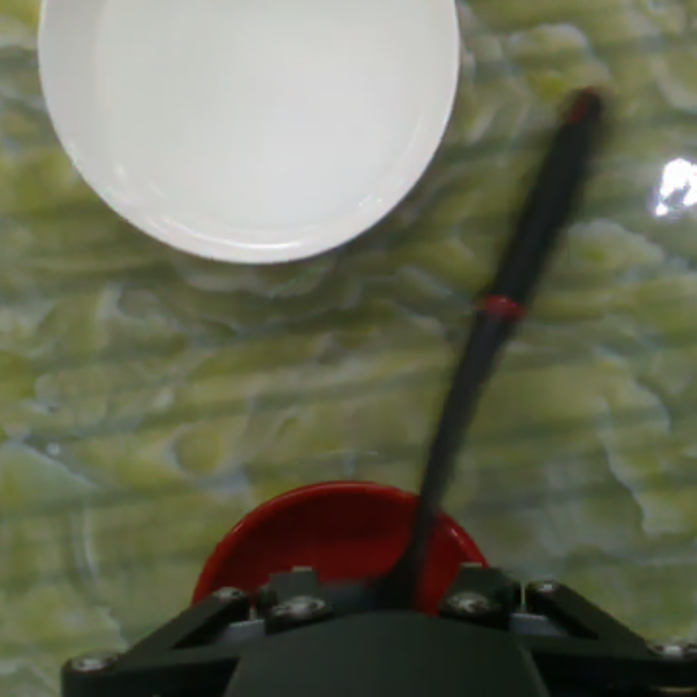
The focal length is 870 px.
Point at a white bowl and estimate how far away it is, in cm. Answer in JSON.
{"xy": [248, 113], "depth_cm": 44.5}
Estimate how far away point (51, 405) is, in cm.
48.7
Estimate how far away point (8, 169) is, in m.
0.470
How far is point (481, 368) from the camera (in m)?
0.487
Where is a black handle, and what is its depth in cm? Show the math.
Position in the image: (562, 173)
Edge pixels: (509, 299), (597, 94)
Size in pixels = sqrt((597 - 509)^2 + (299 - 94)^2) = 223 px
Physical size ≈ 11.8 cm
Distance = focal length * physical size / size in pixels = 870 * 11.8 / 223 = 46.0 cm
